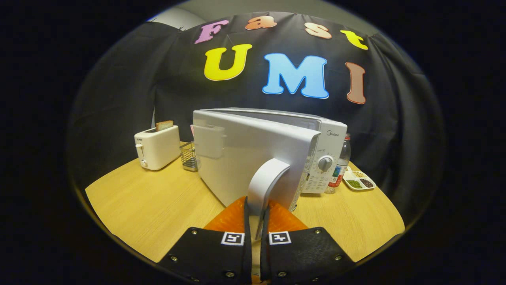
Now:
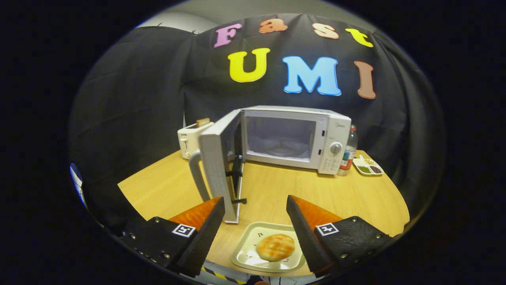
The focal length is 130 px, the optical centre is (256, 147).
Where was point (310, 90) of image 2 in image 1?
[292, 91]
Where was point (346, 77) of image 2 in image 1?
[335, 79]
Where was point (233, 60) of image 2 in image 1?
[210, 56]
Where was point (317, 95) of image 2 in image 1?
[300, 97]
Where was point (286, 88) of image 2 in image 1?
[265, 89]
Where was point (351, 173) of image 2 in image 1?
[340, 189]
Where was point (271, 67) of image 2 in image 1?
[250, 65]
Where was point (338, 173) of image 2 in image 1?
[325, 191]
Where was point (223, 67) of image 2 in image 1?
[199, 64]
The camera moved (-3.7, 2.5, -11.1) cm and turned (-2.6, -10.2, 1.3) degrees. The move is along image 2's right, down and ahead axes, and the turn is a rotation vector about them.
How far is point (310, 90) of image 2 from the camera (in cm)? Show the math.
Same point in image 1: (292, 91)
Lens distortion: too large to triangulate
Depth by eye ≈ 64.1 cm
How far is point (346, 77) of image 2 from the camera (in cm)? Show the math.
Same point in image 1: (335, 79)
Lens distortion: too large to triangulate
Depth by eye ≈ 51.2 cm
